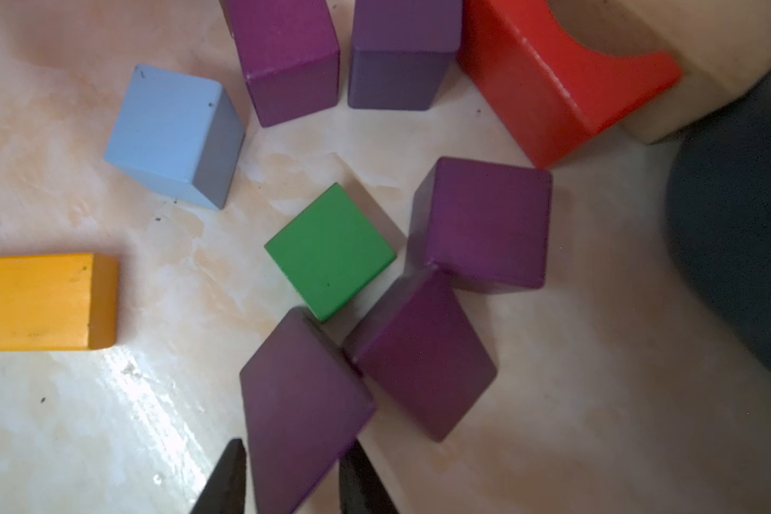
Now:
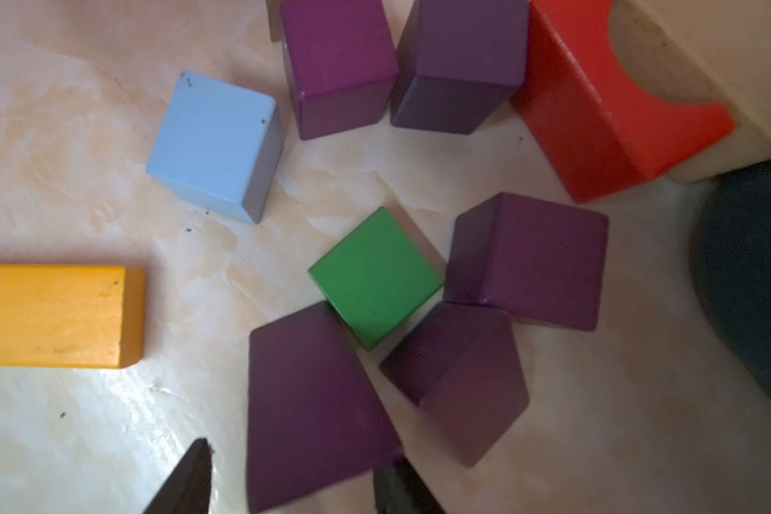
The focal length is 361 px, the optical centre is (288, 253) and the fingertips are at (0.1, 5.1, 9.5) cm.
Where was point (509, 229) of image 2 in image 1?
[448, 191]
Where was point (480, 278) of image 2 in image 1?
[425, 243]
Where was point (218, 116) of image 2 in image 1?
[169, 103]
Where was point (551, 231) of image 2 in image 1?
[493, 191]
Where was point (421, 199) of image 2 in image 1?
[381, 177]
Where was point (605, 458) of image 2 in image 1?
[581, 429]
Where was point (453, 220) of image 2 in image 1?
[412, 194]
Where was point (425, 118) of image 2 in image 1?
[378, 95]
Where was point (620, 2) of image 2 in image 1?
out of view
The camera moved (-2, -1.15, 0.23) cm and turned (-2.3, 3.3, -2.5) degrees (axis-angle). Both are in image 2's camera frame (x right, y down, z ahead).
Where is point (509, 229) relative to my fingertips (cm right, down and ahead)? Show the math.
Same point in image 1: (448, 191)
Lens distortion: small
With the camera's turn undone = (448, 191) rotated by (2.3, -3.3, 2.5) degrees = (428, 184)
Disparity in x = 428 - 509 = -81 px
Pixels from centre = 428 - 288 = 140 px
Depth = (focal length * move right - pixels from centre * move ahead) / disparity = (361 * (-2) - 140 * 0.23) / (-81) = (-722 - 32.2) / (-81) = -754.2 / (-81) = 9.3 cm
Right of the camera = (x - centre x) * depth / focal length = (509 - 288) * 9.3 / 361 = 5.7 cm
Down from the camera = (y - centre y) * depth / focal length = (229 - 253) * 9.3 / 361 = -0.6 cm
From the fingertips = (right, down, depth) - fingertips = (5.7, -0.6, 9.3) - (0.1, 5.1, 9.5) = (5.6, -5.7, -0.2) cm
Between the fingers? no
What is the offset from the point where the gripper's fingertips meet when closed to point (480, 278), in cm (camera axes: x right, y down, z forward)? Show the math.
Same point in image 1: (425, 243)
Lens distortion: small
With the camera's turn undone = (425, 243) rotated by (2.3, -3.3, 2.5) degrees = (403, 234)
Disparity in x = 403 - 480 = -77 px
Pixels from centre = 403 - 288 = 115 px
Depth = (focal length * move right - pixels from centre * move ahead) / disparity = (361 * (-2) - 115 * 0.23) / (-77) = (-722 - 26.45) / (-77) = -748.45 / (-77) = 9.7 cm
Right of the camera = (x - centre x) * depth / focal length = (480 - 288) * 9.7 / 361 = 5.2 cm
Down from the camera = (y - centre y) * depth / focal length = (278 - 253) * 9.7 / 361 = 0.7 cm
From the fingertips = (right, down, depth) - fingertips = (5.2, 0.7, 9.7) - (0.1, 5.1, 9.5) = (5.1, -4.4, 0.2) cm
Between the fingers? no
